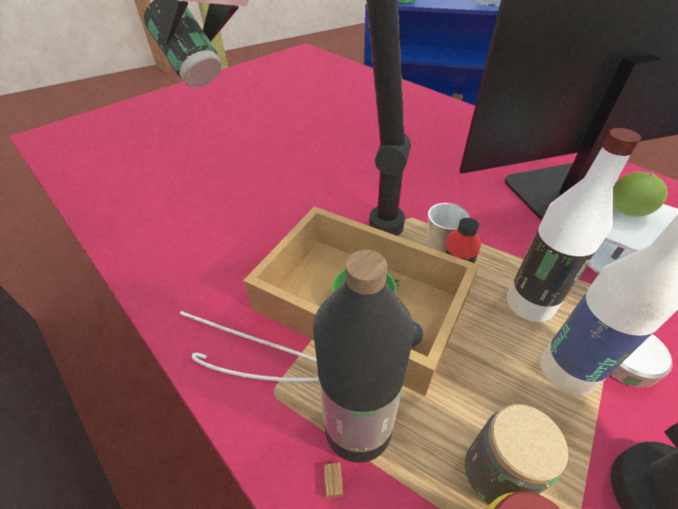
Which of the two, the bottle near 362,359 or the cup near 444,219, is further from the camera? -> The cup.
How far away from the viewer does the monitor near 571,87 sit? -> 64.5 centimetres.
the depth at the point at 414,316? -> 61.7 centimetres.
